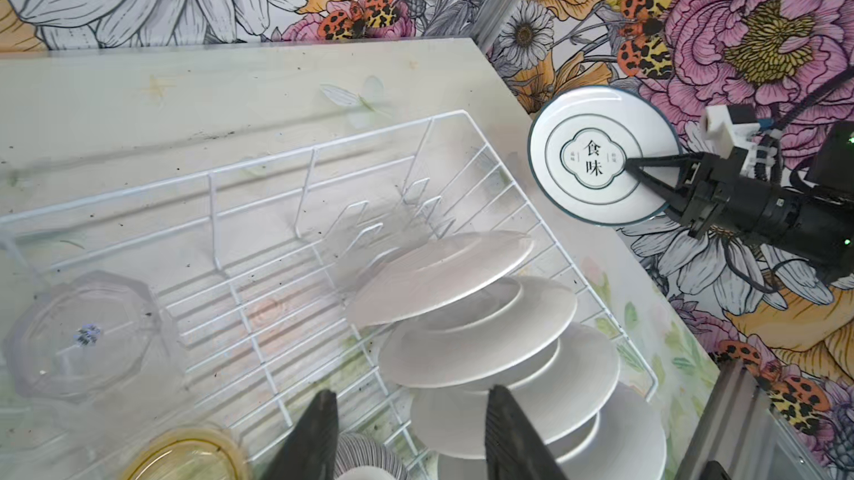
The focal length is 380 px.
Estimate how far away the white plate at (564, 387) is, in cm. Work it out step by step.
Real size ≈ 15.3 cm
Edges: (424, 443), (618, 357)
Size in the image = sqrt((618 - 424)^2 + (443 - 357)^2) = 212 px
Depth = focal length * real size / size in the image = 380 * 15.3 / 212 = 27.4 cm
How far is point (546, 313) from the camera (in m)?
0.276
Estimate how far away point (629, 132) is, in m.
0.475
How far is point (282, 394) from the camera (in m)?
0.320
